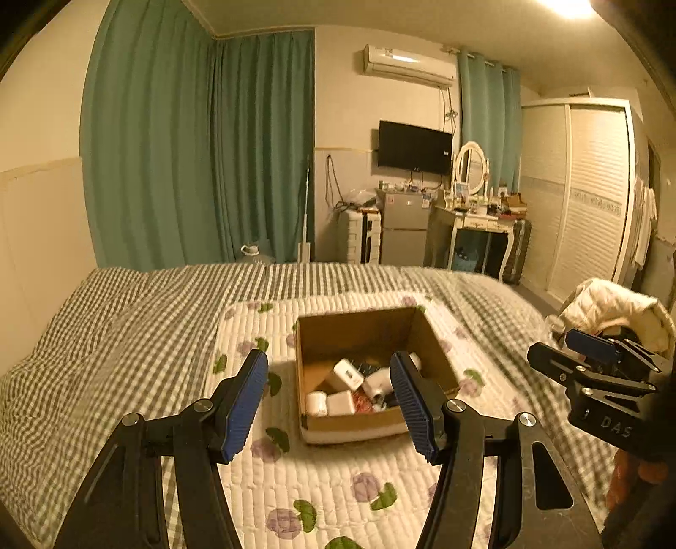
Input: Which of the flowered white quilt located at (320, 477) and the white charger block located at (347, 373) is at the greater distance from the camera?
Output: The white charger block
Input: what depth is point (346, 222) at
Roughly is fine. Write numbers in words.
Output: Seven feet
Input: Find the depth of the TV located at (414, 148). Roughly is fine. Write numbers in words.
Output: Seven feet
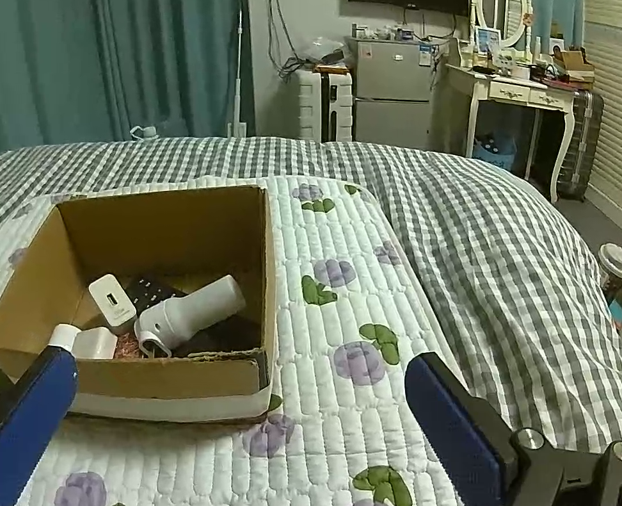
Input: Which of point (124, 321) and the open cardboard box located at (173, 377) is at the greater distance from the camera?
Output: Point (124, 321)
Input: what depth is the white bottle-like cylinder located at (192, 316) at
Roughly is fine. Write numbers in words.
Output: One foot
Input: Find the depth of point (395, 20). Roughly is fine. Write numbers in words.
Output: Six feet
